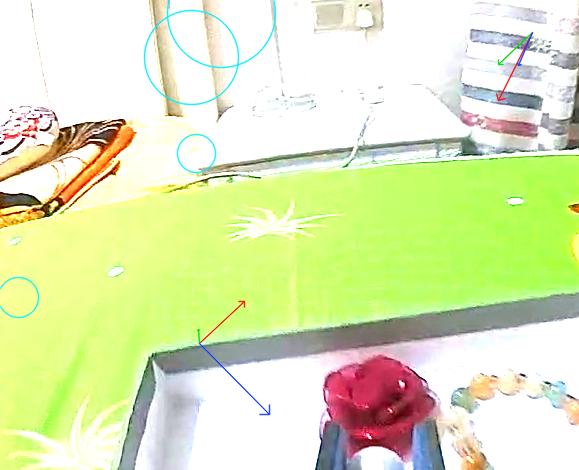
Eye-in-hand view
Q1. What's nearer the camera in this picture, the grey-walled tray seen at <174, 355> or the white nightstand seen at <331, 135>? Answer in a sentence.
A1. Out of the grey-walled tray seen at <174, 355> and the white nightstand seen at <331, 135>, closest to the camera is the grey-walled tray.

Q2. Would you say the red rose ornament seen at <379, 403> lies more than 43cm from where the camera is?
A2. no

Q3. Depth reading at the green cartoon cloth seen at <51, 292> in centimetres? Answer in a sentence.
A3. From the viewpoint of this photo, the green cartoon cloth seen at <51, 292> is 33.6cm away.

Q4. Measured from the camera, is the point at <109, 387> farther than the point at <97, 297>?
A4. no

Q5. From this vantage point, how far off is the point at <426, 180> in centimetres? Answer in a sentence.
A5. The distance from the camera to the point at <426, 180> comes out to 39.7cm.

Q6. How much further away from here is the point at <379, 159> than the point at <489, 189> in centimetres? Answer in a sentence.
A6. The point at <379, 159> is more remote from the camera than the point at <489, 189> by 63.3cm.

